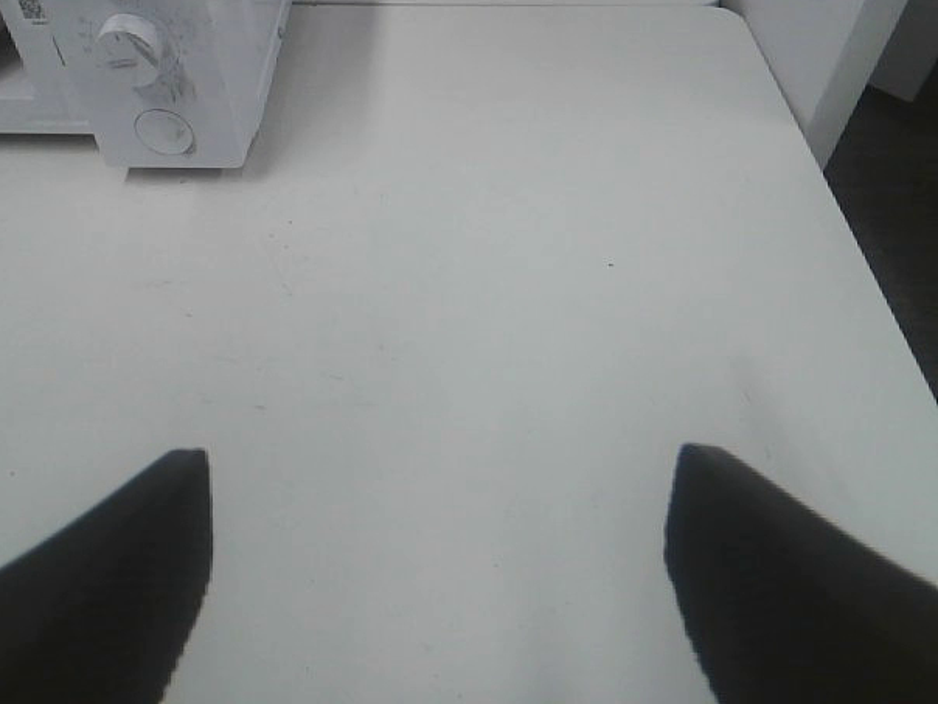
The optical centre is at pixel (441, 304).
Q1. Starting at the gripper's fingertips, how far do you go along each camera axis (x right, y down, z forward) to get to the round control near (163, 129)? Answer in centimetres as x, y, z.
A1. (-17.6, -14.0, 37.6)

